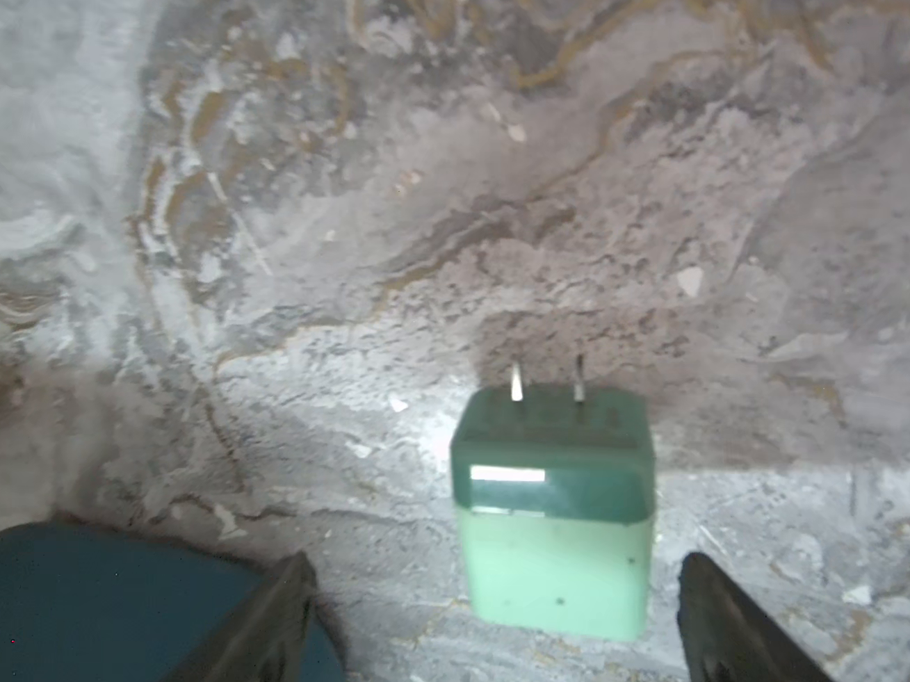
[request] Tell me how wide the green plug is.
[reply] Around 1.6 in across.
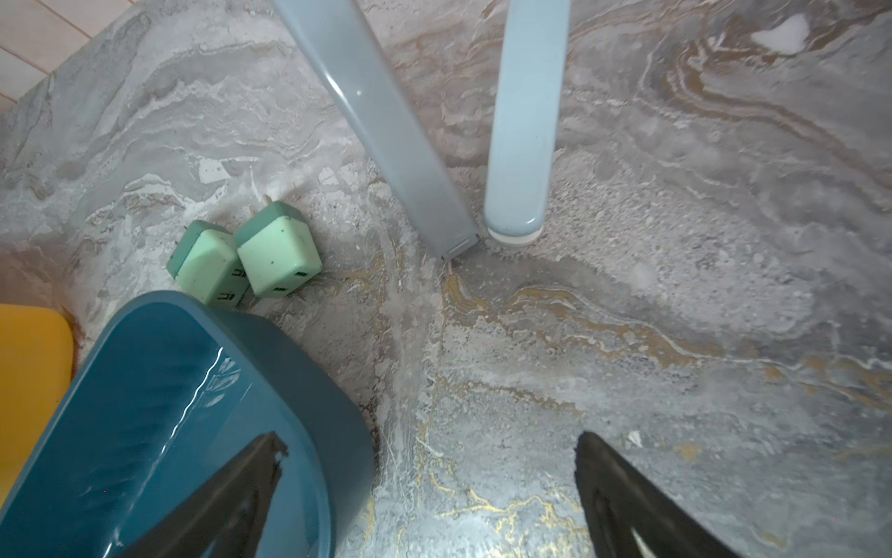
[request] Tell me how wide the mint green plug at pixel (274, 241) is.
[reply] Around 1.7 in across.
